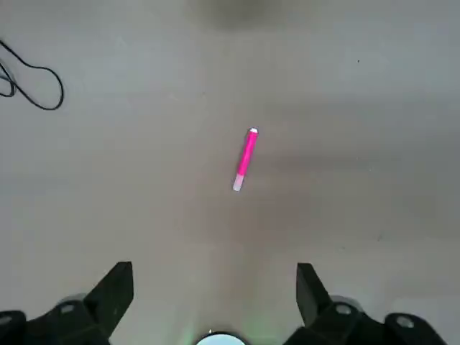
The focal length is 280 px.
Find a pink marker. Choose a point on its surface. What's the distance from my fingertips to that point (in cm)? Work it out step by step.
Where the fingertips would meet: pixel (216, 267), depth ≈ 15.6 cm
Pink marker: pixel (246, 158), depth ≈ 56.2 cm
Ahead = object depth - fingertip depth = 56.2 - 15.6 = 40.6 cm
Right of the fingertips ≈ 3.8 cm
Down from the fingertips ≈ -8.7 cm
Straight-line distance = √(ahead² + right² + down²) = √(40.6² + 3.8² + (-8.7)²) = 41.7 cm
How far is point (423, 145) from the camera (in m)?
0.58
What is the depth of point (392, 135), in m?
0.57
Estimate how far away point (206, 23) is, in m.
0.49
